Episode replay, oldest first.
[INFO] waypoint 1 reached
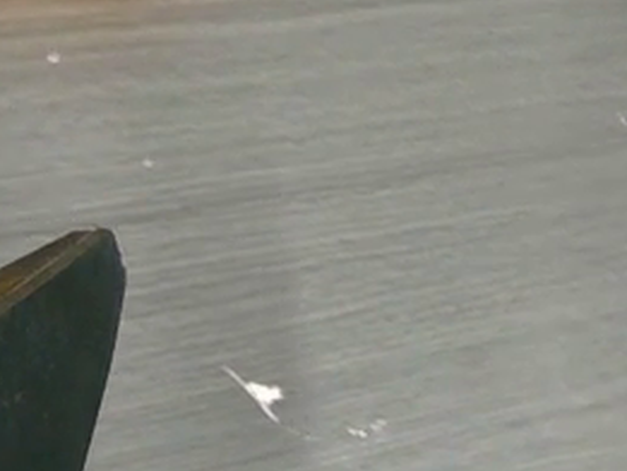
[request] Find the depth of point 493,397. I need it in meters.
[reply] I'd say 0.354 metres.
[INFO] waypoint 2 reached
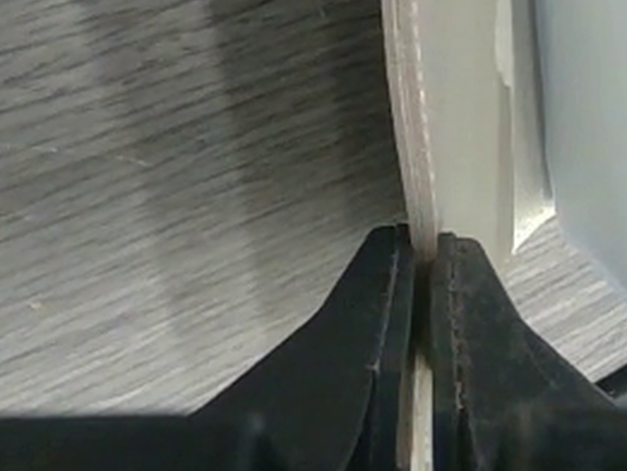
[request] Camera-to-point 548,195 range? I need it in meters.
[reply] About 0.198 metres.
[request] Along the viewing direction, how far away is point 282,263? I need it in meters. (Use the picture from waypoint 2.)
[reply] 0.185 metres.
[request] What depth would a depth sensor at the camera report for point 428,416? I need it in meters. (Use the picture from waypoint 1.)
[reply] Close to 0.349 metres.
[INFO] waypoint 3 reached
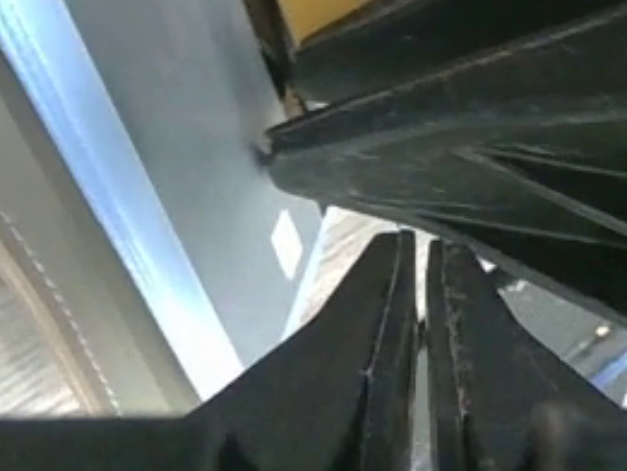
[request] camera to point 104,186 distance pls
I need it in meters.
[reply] Around 0.146 metres.
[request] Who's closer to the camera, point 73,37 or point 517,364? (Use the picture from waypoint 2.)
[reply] Point 517,364 is the nearer one.
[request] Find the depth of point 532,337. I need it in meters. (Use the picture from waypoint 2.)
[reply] 0.100 metres from the camera.
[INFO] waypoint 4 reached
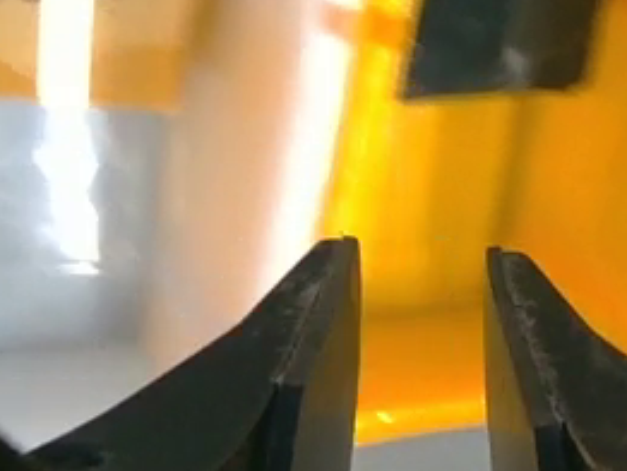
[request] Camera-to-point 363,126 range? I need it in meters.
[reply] That's 0.210 metres.
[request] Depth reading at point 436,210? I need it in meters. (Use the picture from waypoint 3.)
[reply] I'd say 0.174 metres.
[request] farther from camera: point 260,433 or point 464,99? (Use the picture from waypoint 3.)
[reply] It would be point 464,99.
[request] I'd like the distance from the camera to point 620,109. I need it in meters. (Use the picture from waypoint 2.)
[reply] Maybe 0.166 metres.
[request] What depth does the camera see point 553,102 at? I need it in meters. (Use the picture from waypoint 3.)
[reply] It's 0.136 metres away.
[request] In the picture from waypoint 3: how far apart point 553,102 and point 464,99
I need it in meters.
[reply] Roughly 0.016 metres.
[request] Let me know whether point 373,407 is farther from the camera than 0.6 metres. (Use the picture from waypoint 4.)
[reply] No.
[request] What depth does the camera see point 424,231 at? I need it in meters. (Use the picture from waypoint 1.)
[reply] Roughly 0.359 metres.
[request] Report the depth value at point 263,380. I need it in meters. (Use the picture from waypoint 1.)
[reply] I'd estimate 0.341 metres.
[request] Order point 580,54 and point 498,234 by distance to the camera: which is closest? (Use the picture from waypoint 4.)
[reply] point 580,54
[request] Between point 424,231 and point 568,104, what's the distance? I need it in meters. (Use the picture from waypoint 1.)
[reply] Estimated: 0.076 metres.
